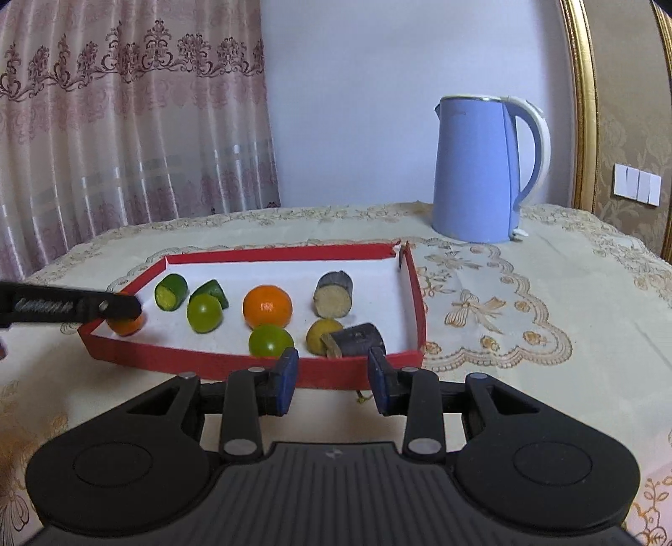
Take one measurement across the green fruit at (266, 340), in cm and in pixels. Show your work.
Real size ≈ 3.2 cm
Endpoints: (249, 339), (293, 342)
Apparent size = √((293 − 249)² + (342 − 339)²) = 44 px
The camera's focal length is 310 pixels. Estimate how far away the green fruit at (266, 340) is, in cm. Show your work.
Distance from the camera = focal length × real size / apparent size = 310 × 3.2 / 44 = 22.5 cm
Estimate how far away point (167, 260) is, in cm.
38.9
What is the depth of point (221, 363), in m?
0.205
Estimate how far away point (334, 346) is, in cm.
20.6
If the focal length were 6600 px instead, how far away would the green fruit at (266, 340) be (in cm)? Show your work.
Distance from the camera = focal length × real size / apparent size = 6600 × 3.2 / 44 = 480.0 cm
